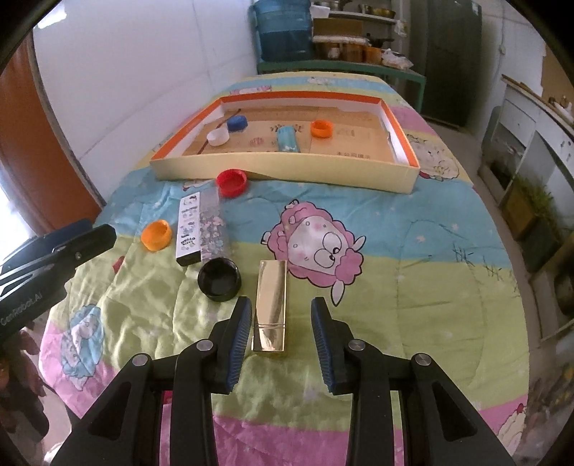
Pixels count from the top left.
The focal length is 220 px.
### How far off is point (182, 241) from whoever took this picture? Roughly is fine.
The depth is 17 centimetres.

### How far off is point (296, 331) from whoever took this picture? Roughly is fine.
The depth is 13 centimetres.

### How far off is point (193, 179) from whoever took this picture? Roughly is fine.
The depth is 23 centimetres.

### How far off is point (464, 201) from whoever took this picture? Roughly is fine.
The depth is 18 centimetres.

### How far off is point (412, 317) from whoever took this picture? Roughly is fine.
The depth is 13 centimetres.

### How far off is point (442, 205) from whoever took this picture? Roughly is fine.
The depth is 18 centimetres.

